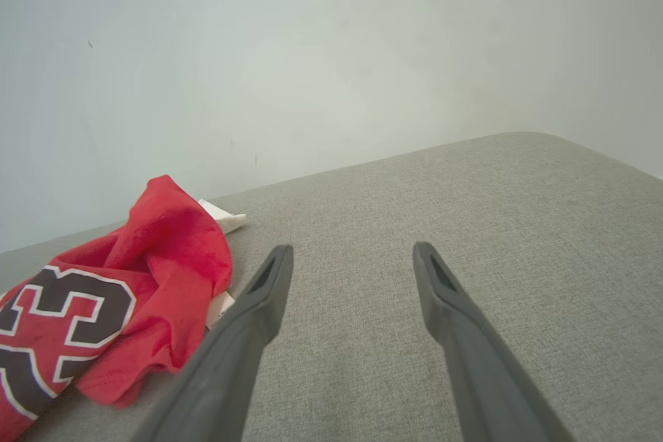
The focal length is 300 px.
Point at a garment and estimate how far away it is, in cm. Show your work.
Pixel: (102, 318)
Endpoints: (45, 266), (138, 391)
Span in pixels = √((138 - 45)² + (391 - 266)²) = 156 px
True span ≈ 9.6 cm
Distance = focal length · true span / span in pixels = 300 · 9.6 / 156 = 18.5 cm
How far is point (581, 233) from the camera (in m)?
0.230
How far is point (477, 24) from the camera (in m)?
0.497
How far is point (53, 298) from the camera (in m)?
0.172
